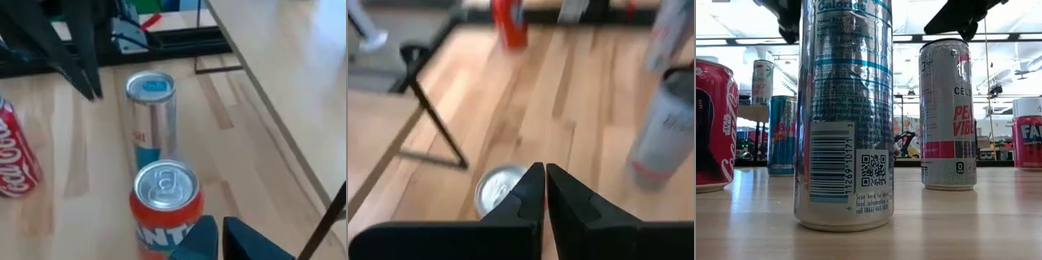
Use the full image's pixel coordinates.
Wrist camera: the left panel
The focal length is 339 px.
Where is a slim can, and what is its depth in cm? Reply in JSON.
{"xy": [150, 115], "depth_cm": 35.4}
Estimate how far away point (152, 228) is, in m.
0.28
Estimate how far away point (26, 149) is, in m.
0.39
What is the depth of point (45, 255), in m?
0.37
